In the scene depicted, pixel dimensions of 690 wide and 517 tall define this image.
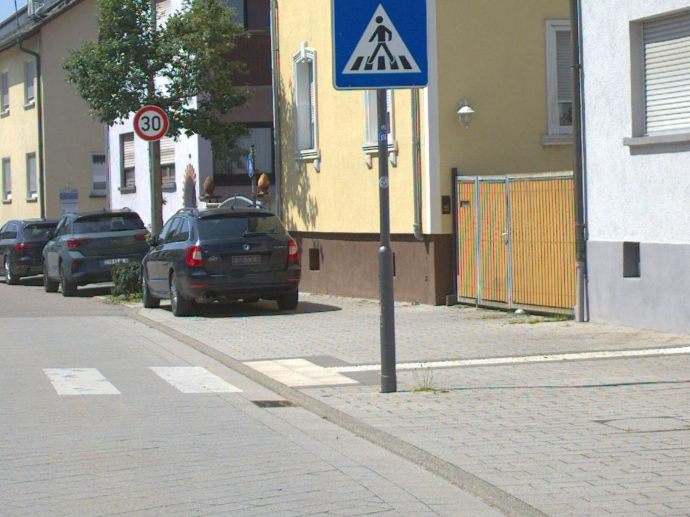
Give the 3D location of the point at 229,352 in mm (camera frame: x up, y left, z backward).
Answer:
(-965, 1201, -21594)

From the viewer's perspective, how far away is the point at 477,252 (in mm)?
28247

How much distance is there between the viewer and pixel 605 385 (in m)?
16.5

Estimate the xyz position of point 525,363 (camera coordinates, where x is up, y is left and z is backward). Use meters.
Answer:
(-0.95, -1.63, -18.82)

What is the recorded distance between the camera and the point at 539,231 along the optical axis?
26090 millimetres

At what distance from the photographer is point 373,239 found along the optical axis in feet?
104

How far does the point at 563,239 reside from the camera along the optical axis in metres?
25.4

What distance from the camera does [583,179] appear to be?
28.8 m

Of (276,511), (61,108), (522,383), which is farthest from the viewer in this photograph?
(61,108)

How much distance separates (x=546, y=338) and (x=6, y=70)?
165 feet

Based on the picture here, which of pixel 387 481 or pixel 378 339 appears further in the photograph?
pixel 378 339

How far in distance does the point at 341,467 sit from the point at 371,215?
19796 mm

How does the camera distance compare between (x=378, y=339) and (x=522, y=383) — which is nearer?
(x=522, y=383)

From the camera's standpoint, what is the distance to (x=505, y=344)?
21372 millimetres

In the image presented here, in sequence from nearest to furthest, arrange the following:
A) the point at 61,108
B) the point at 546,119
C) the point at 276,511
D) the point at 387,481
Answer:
the point at 276,511 < the point at 387,481 < the point at 546,119 < the point at 61,108

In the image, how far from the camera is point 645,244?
2278 cm

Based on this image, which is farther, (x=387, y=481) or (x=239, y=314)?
(x=239, y=314)

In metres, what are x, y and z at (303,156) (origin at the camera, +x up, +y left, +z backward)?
(1.71, 0.70, -35.19)

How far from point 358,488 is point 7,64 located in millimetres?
60205

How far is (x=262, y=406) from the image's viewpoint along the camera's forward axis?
52.1 ft

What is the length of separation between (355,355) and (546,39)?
9.36 m

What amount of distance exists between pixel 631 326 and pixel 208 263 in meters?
7.33

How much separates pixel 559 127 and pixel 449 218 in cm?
201
